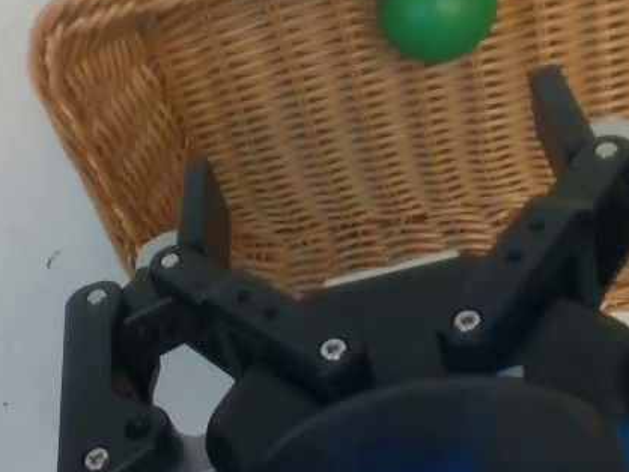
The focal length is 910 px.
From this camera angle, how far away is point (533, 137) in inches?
16.44

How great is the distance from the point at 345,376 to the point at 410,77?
284 mm

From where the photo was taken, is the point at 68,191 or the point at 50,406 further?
the point at 50,406

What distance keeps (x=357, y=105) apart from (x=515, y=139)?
0.072 m

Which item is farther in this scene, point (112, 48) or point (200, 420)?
point (200, 420)

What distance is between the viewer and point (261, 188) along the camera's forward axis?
43.8cm

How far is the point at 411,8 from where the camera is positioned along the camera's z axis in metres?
0.341

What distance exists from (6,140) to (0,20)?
6.4cm

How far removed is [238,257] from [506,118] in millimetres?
145

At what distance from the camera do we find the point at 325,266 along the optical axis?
452mm

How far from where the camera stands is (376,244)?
44.8 cm

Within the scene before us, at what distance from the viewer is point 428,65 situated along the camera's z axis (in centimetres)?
39.8

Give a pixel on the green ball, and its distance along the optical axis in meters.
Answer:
(438, 0), 0.338 meters

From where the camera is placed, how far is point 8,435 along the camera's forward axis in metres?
0.585

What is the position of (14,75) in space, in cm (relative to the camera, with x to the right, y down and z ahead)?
(-14.2, -7.6, 42.8)

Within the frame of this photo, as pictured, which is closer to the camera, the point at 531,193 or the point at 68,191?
the point at 531,193

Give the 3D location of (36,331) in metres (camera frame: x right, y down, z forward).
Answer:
(-0.163, 0.056, 0.527)

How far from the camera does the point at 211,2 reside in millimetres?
382
